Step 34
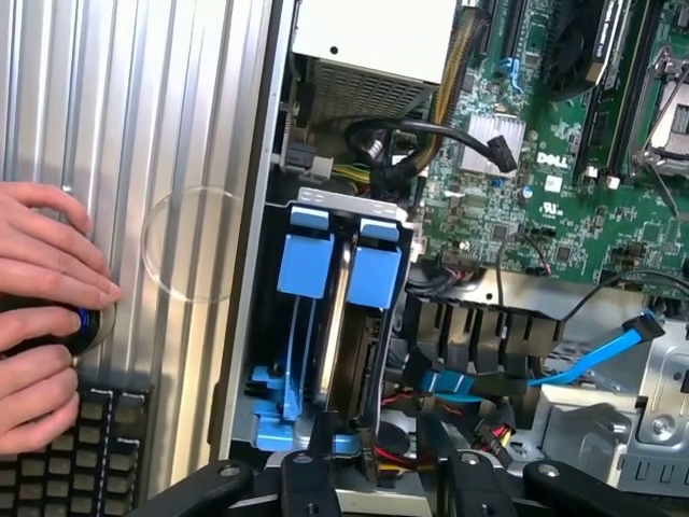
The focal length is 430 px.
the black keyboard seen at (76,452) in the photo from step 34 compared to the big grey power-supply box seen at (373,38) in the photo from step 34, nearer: the big grey power-supply box
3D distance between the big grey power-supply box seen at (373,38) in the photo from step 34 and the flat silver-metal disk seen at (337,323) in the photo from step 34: 4.9 in
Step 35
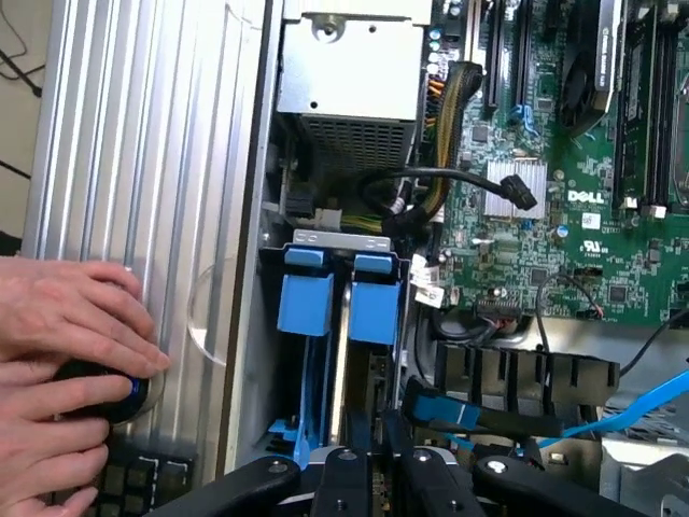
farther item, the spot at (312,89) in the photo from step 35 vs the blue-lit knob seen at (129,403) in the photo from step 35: the blue-lit knob seen at (129,403) in the photo from step 35
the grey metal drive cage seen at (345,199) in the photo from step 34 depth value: 7.4 in
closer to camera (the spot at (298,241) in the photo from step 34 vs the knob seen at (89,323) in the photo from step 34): the spot at (298,241) in the photo from step 34
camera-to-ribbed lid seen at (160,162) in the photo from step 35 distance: 14.9 in
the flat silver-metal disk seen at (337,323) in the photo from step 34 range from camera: 8.0 in
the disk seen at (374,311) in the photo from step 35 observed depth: 7.6 in
